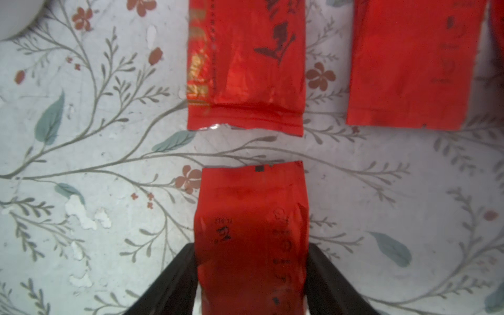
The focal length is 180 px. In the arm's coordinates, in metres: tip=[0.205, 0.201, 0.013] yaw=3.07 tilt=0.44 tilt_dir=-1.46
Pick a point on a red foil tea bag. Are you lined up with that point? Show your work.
Red foil tea bag: at (251, 218)
Going straight down, the gripper lands at: (251, 255)
Gap right in the image: about 0.001 m
Gap up in the image: about 0.025 m
Image right, in the arm's axes = (cos(yaw), sin(yaw)) = (cos(3.07), sin(3.07)) = (-0.997, 0.072)
Image up, in the arm's axes = (-sin(yaw), cos(yaw)) = (-0.072, -0.997)
Move = gap right * image right + gap up * image up = 0.001 * (-0.997, 0.072) + 0.025 * (-0.072, -0.997) = (-0.003, -0.025) m
Goal = tip + move = (0.205, 0.201) + (-0.003, -0.025) = (0.202, 0.176) m
Distance to move = sqrt((-0.003)^2 + (-0.025)^2) = 0.025 m
Lined up (within 0.02 m)? 0.025 >= 0.02, so no
